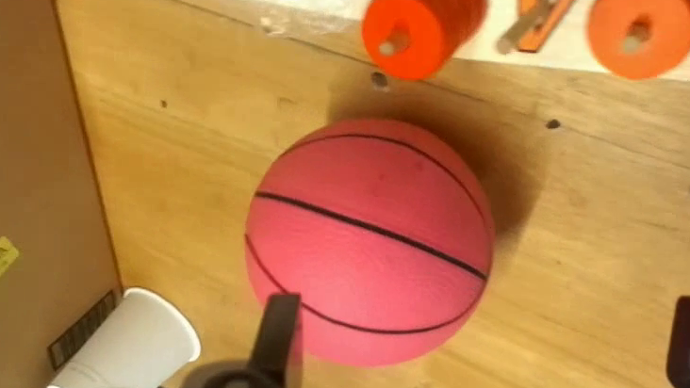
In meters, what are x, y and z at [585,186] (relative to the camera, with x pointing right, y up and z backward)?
(0.113, 0.003, -0.324)

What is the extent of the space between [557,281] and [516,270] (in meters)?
0.023

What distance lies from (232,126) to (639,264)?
249 millimetres

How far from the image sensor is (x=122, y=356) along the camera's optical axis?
574mm

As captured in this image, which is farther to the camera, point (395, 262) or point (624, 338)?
point (624, 338)

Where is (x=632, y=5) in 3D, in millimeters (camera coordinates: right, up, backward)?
(97, 64, -235)

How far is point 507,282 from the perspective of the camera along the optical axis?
384 millimetres

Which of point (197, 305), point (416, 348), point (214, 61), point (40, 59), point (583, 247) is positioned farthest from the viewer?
point (197, 305)

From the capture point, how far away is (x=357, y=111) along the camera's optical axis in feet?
1.225

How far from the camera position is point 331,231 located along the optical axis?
0.294m

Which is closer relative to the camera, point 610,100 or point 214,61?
point 610,100

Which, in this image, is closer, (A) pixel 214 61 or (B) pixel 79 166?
(A) pixel 214 61

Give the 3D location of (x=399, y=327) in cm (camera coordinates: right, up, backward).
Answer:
(2.4, -5.9, -30.1)

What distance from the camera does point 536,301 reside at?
0.380 m

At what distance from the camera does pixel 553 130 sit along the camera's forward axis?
0.316 m

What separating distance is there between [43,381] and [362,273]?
1.393ft

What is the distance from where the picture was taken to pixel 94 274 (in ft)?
1.983

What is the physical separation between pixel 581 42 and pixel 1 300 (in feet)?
1.453

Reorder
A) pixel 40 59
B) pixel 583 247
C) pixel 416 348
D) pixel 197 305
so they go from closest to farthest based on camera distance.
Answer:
pixel 416 348 < pixel 583 247 < pixel 40 59 < pixel 197 305

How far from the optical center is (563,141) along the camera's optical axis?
0.317 m

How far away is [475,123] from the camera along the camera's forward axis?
1.103 ft

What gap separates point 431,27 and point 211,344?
1.420ft

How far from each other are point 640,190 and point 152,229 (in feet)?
1.246
